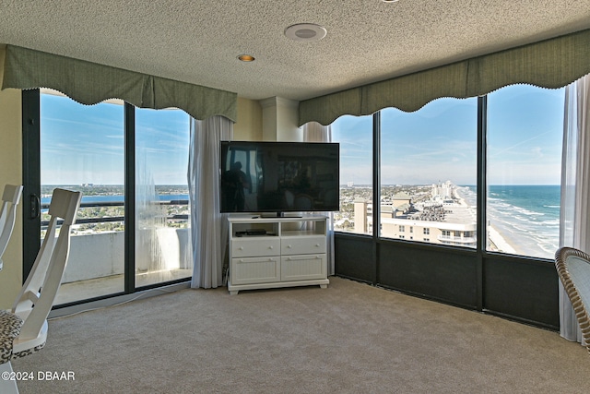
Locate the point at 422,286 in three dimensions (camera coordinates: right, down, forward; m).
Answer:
(1.34, 0.94, 3.80)

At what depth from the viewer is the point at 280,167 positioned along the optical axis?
4188mm

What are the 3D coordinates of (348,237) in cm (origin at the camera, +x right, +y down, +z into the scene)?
(67, 51, 457)

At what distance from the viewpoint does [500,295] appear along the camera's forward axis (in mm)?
3246

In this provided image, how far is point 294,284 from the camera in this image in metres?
4.03

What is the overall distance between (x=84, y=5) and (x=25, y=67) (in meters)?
1.08

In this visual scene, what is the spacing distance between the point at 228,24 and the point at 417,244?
9.14ft

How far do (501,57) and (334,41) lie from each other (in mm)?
1441

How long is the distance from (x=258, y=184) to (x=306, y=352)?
6.88 ft

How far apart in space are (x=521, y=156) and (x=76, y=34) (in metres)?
3.71

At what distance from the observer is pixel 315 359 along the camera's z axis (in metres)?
2.44

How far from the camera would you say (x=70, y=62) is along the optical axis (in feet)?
10.4

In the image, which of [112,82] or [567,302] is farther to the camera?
[112,82]

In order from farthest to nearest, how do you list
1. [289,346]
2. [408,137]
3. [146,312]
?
[408,137] → [146,312] → [289,346]

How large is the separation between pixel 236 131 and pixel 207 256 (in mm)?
1614

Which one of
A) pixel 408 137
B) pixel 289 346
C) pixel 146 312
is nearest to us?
pixel 289 346

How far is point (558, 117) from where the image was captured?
9.61ft

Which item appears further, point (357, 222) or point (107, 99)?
point (357, 222)

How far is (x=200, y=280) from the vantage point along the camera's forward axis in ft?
13.6

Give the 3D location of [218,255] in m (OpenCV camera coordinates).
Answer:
(-0.89, 0.68, 4.23)

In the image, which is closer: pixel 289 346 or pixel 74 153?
pixel 289 346

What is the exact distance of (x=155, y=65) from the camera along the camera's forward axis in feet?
11.2

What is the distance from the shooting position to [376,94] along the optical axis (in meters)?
4.01
